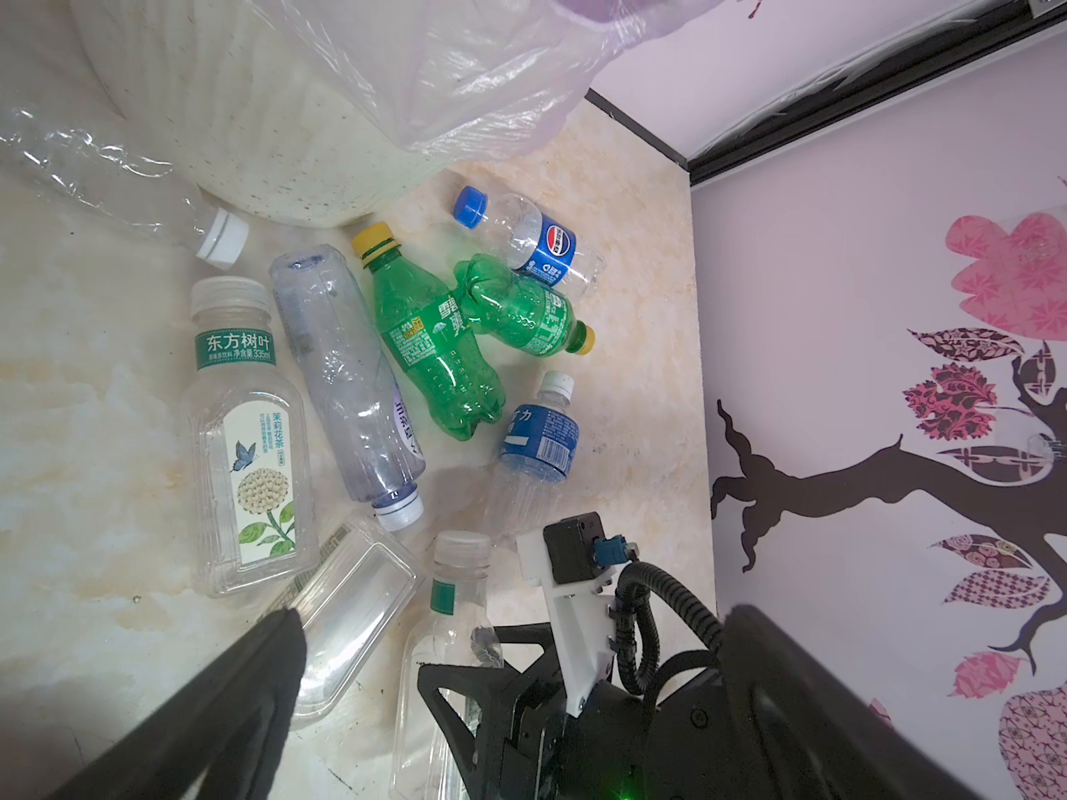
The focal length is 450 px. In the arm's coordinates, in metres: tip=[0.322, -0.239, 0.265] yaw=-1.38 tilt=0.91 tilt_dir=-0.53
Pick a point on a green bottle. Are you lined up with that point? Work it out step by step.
Green bottle: pixel (513, 309)
Where the gripper would land if lowered straight down: (273, 536)
Error right in the image ~ 0.172 m
Error up in the image ~ 0.154 m
Image right, in the arm's axes = (cos(yaw), sin(yaw)) = (cos(-1.38), sin(-1.38)) = (0.190, -0.982)
Image up, in the arm's axes = (-sin(yaw), cos(yaw)) = (0.982, 0.190)
Move = error right * image right + error up * image up = 0.172 * (0.190, -0.982) + 0.154 * (0.982, 0.190) = (0.184, -0.140) m
Target = tip + move = (0.322, -0.239) + (0.184, -0.140) = (0.506, -0.379) m
Distance to move = sqrt(0.184**2 + (-0.140)**2) = 0.231 m
Lined up (within 0.02 m)? 0.231 >= 0.02, so no
